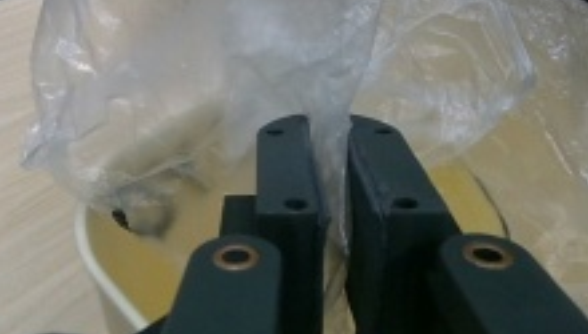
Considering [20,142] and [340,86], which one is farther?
[20,142]

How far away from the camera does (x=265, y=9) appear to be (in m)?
0.12

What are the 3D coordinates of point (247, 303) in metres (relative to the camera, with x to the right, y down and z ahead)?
(-0.005, 0.015, 0.064)

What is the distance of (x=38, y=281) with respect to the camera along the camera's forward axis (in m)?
0.26

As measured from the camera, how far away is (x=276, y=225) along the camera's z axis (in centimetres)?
8.0

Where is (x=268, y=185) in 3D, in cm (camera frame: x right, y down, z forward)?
(-0.4, 0.3, 8.6)

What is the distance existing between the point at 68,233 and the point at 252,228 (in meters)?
0.22

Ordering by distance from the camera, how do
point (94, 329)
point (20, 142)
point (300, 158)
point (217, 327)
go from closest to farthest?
point (217, 327) → point (300, 158) → point (94, 329) → point (20, 142)

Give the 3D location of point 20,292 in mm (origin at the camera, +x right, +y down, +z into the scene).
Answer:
(-121, 55, 257)

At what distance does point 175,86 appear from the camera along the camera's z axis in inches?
5.08

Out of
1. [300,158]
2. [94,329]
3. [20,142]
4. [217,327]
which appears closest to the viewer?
[217,327]

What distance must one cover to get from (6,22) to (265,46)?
33.6 centimetres

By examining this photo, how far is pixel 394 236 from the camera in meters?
0.08

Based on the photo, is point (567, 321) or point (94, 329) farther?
point (94, 329)

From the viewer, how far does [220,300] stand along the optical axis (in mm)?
64

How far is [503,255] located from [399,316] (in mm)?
17

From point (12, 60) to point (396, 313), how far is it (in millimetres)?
351

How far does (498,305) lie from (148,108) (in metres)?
0.09

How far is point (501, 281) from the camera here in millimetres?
68

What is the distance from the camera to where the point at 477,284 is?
68 millimetres

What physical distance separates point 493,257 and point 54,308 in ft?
0.75

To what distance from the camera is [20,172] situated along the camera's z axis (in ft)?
0.99

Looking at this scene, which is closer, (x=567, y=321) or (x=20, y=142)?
(x=567, y=321)
